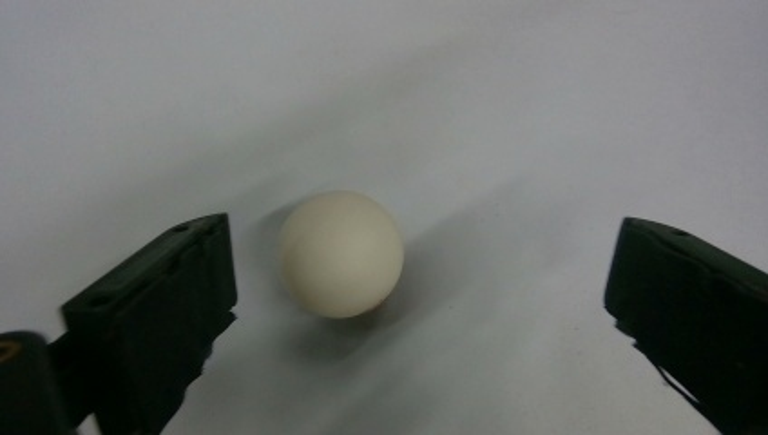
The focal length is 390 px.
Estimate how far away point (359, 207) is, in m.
0.118
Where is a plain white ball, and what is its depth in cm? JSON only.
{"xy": [343, 251], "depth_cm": 11.0}
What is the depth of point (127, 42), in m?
0.157
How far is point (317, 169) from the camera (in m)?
0.154
